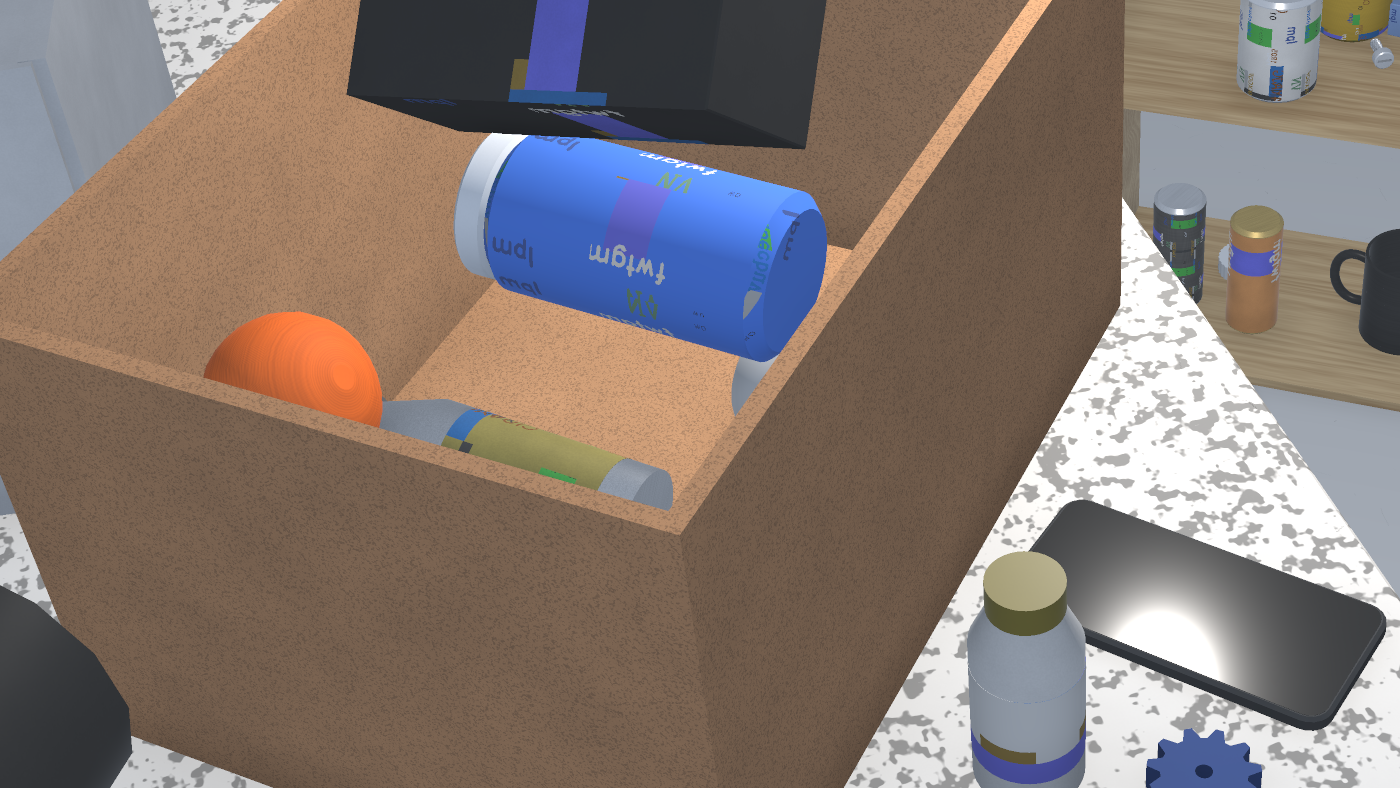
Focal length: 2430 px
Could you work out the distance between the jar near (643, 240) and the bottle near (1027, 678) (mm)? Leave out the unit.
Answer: 247
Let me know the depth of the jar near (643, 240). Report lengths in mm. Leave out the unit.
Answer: 996
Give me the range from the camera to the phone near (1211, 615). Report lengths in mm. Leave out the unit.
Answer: 983
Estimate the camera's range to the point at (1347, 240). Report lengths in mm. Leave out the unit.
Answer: 2626
